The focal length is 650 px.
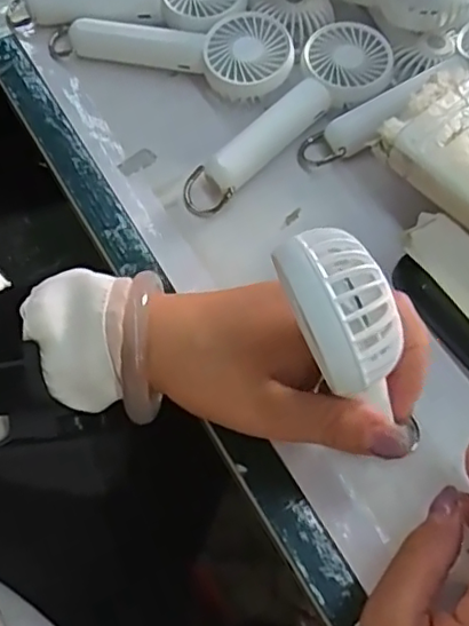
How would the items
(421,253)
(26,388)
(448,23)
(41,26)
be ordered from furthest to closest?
(41,26) → (448,23) → (421,253) → (26,388)

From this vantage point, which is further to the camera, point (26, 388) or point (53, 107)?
point (53, 107)

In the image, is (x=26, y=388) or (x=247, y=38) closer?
(x=26, y=388)

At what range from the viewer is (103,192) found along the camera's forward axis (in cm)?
39.3

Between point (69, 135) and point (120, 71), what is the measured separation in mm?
66

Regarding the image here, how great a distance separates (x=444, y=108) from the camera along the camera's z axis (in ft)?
1.161

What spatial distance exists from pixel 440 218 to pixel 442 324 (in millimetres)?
58

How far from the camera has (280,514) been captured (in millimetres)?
324

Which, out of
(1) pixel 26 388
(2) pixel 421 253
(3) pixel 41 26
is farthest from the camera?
(3) pixel 41 26

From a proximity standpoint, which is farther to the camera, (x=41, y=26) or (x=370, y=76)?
(x=41, y=26)

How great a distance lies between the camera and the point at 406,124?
351 millimetres

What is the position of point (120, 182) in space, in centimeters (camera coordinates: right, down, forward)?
(-7.0, -8.0, 39.7)

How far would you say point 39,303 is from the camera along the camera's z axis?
29.0 cm

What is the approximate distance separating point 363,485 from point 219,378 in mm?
103

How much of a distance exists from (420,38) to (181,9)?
15.9 cm

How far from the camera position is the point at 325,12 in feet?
1.409

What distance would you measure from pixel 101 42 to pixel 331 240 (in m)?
0.276

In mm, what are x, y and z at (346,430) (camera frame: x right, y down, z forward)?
(44, 46, 262)

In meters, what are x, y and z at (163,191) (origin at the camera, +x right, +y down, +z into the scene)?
(-0.044, -0.074, 0.396)

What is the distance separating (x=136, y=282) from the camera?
0.993 feet

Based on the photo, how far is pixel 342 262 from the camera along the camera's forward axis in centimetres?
23.7

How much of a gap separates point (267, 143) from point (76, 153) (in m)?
0.119

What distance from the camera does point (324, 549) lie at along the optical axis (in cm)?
31.7
